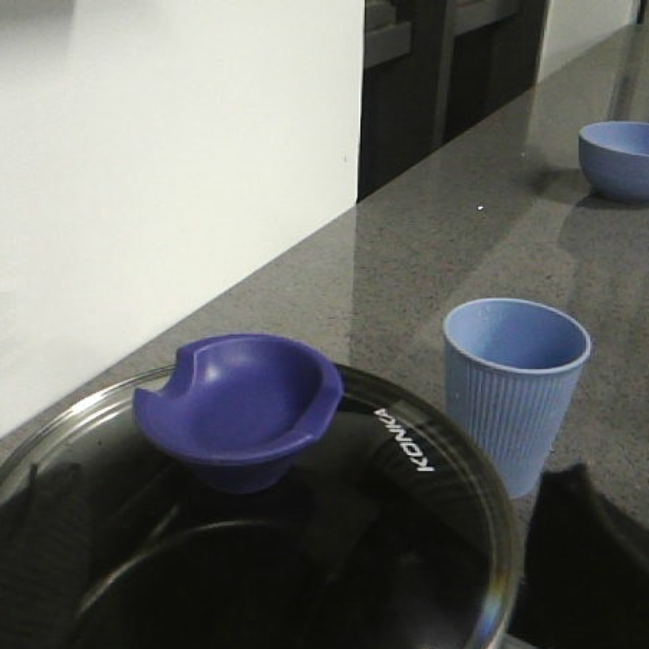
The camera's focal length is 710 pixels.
> Say someone nudges the pale blue ribbed cup straight away from the middle of the picture. Would it slide left or right?
right
> Seen from the camera, does reaching the pale blue ribbed cup from its right put the hand between the lid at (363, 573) and the pale blue ribbed cup?
no
> Does the pale blue ribbed cup fail to be nearer the lens than the lid?
yes
> If the gripper always grabs whichever remaining object is closest to the camera, would it grab the lid later than the pale blue ribbed cup?
no
